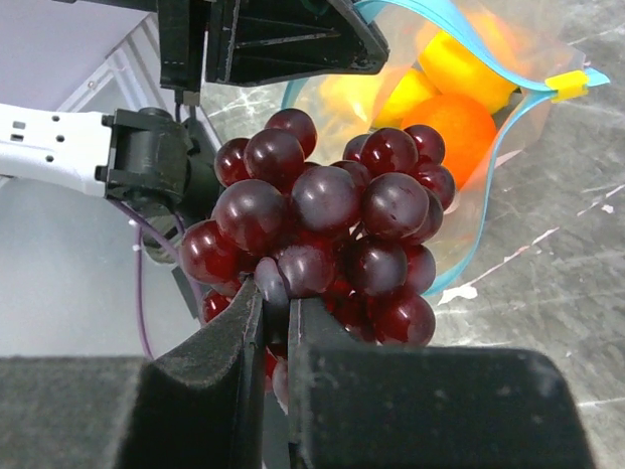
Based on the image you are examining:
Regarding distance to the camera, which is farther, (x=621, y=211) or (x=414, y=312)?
(x=621, y=211)

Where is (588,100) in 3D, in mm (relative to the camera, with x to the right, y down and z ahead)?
(232, -113, 368)

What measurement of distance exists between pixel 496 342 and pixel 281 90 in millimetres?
340

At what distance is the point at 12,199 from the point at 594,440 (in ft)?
2.524

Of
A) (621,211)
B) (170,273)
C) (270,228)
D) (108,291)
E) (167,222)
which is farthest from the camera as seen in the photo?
(108,291)

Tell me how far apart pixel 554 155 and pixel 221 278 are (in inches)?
13.60

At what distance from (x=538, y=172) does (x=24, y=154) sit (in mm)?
418

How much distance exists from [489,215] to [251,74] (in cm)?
26.5

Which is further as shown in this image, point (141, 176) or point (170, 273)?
point (170, 273)

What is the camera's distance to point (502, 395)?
0.032 meters

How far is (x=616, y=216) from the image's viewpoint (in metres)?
0.345

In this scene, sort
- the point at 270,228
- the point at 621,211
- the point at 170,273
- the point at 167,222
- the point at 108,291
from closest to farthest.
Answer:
1. the point at 270,228
2. the point at 621,211
3. the point at 167,222
4. the point at 170,273
5. the point at 108,291

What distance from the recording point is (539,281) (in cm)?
35.8

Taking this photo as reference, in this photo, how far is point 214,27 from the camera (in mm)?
159

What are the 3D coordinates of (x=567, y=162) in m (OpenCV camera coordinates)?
(0.212, -0.060, 0.366)

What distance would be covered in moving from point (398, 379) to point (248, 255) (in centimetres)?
9.8

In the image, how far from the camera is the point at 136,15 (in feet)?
1.966

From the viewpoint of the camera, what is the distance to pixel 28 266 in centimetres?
60.9

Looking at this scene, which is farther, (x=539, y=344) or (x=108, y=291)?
(x=108, y=291)

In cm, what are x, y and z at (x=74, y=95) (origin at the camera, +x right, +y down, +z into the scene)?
(-35.2, -20.7, 63.3)

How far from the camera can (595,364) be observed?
33.3 cm

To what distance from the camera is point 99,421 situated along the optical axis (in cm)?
3.0

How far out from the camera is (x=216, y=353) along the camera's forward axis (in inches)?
3.11
